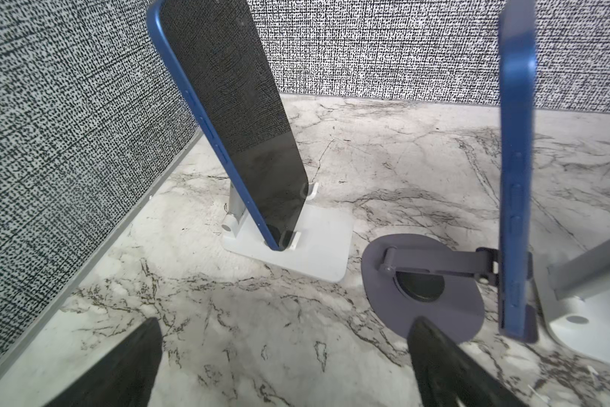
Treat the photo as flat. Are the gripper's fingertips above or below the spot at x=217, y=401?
Above.

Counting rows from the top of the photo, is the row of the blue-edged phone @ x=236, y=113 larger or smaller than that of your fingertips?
Smaller.

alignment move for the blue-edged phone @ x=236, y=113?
Left by 2.4 cm, then up by 6.0 cm.

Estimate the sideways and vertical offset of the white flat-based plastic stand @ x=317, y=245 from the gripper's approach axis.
Right by 3.2 cm, then down by 4.8 cm.

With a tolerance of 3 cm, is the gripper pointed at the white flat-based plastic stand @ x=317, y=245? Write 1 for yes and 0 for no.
0

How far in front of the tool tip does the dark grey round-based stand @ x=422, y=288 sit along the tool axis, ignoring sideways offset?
Approx. 7.2 cm.

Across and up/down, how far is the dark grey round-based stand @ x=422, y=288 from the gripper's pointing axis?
Right by 10.5 cm, then down by 5.7 cm.

